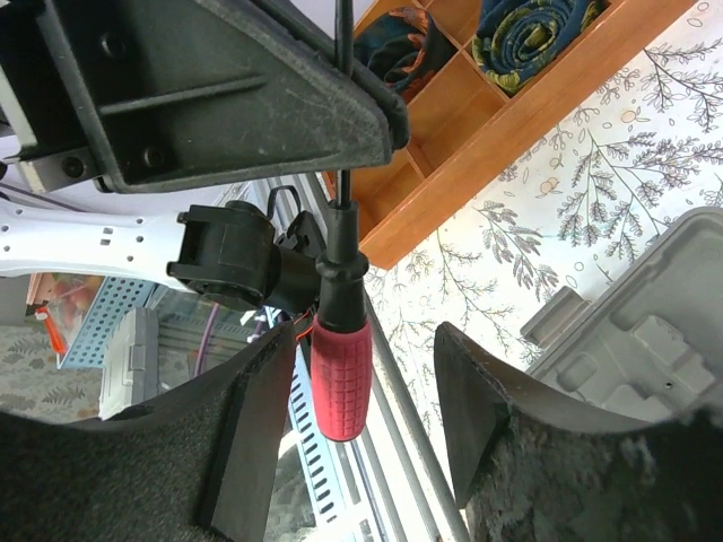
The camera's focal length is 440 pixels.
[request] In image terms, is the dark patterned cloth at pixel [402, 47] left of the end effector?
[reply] nope
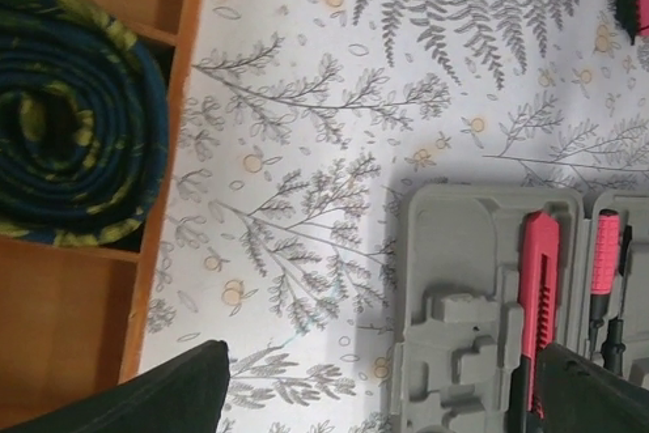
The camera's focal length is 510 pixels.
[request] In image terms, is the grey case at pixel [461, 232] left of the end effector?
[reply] nope
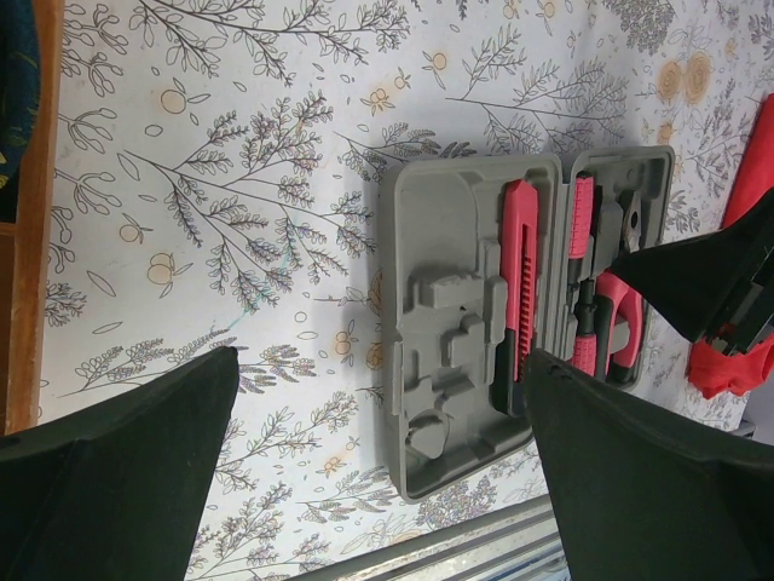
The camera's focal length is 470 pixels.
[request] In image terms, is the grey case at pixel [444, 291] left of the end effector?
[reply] nope
